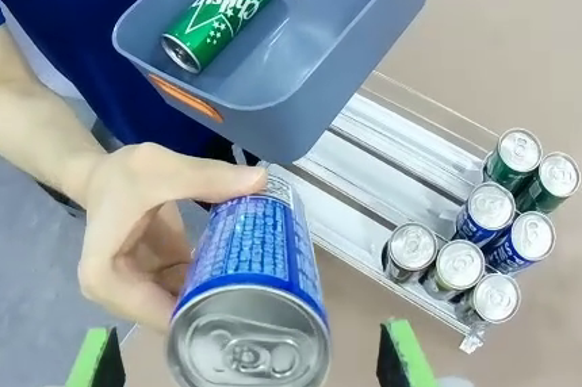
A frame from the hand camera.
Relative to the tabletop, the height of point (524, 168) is 5.6 inches.
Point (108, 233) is 15.7 inches above the tabletop.
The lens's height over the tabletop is 24.7 inches.
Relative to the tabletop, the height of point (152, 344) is 0.0 inches.
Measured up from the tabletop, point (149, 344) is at 0.0 inches.
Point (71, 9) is 11.1 inches above the tabletop.
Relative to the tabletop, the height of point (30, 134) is 13.1 inches.
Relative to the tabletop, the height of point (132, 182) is 15.8 inches.
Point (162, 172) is 15.7 inches above the tabletop.
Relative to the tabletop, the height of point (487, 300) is 4.9 inches.
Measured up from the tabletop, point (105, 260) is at 15.6 inches.
